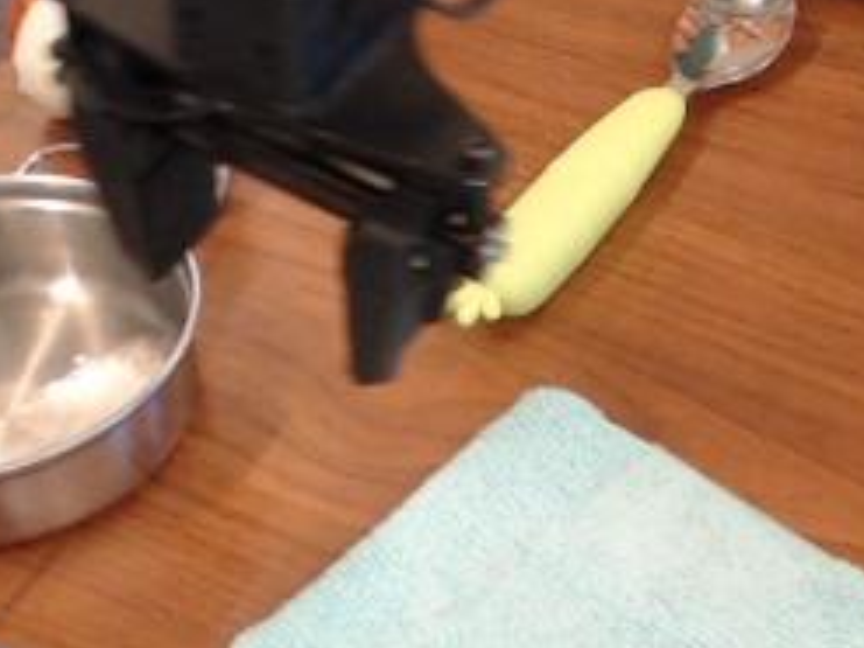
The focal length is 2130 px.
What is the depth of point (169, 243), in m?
0.45
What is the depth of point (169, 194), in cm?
44.3
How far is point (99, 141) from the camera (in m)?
0.42
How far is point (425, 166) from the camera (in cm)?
38.8
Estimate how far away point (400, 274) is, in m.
0.40
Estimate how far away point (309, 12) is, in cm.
37.4
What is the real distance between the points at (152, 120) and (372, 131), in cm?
5.8
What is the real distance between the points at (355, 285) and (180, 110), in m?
0.05
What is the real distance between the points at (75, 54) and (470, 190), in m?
0.09
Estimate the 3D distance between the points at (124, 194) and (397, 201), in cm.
6.6
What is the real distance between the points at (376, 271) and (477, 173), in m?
0.03
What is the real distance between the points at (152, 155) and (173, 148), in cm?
0.9
